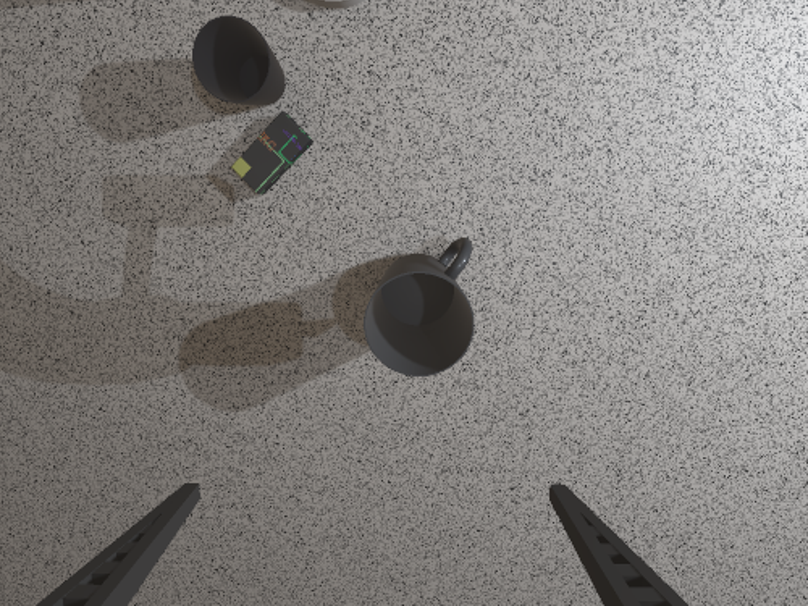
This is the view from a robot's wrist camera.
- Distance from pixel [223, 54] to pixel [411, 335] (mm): 279
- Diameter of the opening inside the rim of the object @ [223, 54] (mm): 55
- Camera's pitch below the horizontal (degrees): 74
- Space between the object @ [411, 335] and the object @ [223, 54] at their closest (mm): 164
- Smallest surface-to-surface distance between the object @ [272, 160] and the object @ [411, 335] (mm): 127
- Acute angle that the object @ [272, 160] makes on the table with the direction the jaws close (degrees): 43
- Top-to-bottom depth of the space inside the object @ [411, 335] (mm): 103
